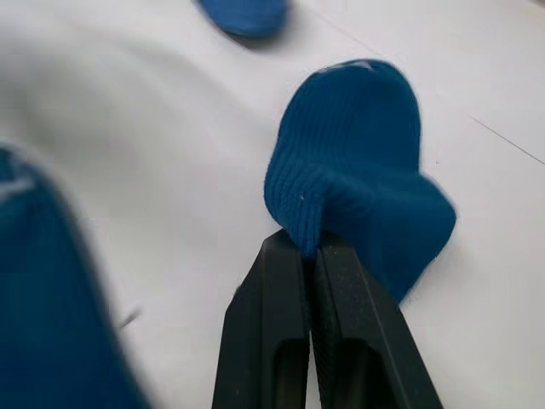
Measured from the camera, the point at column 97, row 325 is 0.130 metres away.
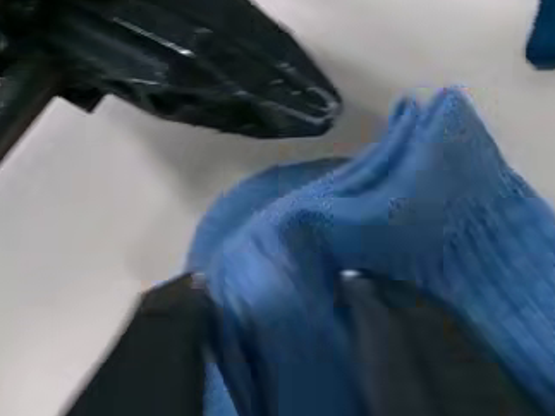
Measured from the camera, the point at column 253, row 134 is 0.146 metres away.
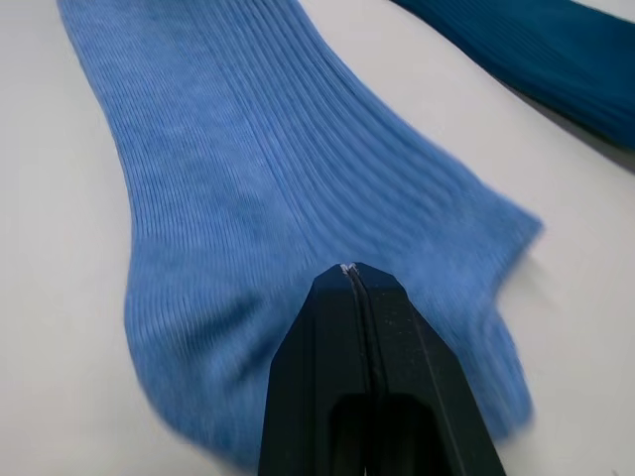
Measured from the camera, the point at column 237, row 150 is 0.121 metres away.
